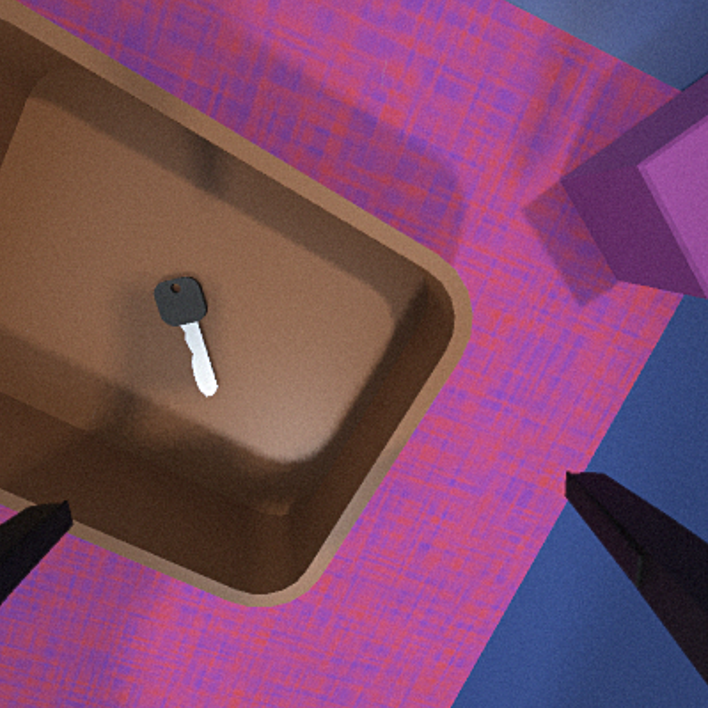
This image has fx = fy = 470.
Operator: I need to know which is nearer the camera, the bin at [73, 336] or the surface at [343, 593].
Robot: The bin at [73, 336].
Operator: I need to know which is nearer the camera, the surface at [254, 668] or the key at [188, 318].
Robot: The key at [188, 318].
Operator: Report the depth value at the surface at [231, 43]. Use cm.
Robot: 17.6 cm.
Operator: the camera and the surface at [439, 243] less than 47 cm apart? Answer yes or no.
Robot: Yes.
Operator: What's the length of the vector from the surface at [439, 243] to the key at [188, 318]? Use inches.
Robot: 4.3 in.
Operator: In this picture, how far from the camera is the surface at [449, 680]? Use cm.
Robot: 26.0 cm.
